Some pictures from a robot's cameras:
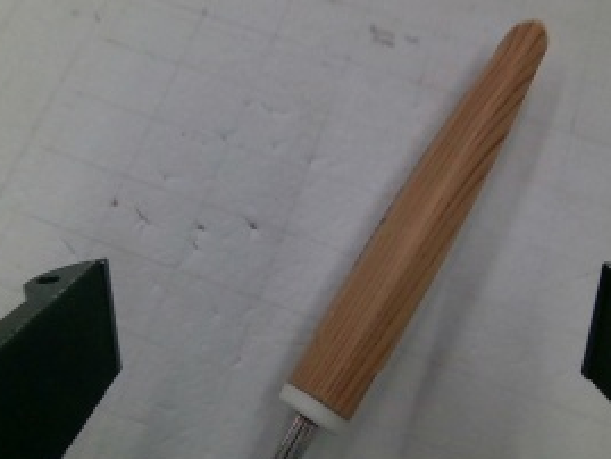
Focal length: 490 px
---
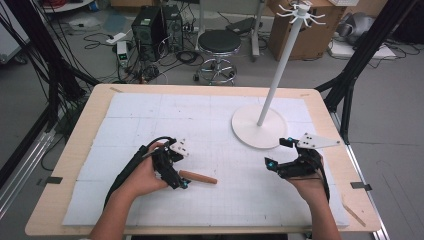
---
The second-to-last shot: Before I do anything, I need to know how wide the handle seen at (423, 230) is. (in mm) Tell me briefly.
Around 17 mm across.
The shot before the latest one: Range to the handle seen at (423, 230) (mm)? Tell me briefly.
Maybe 119 mm.
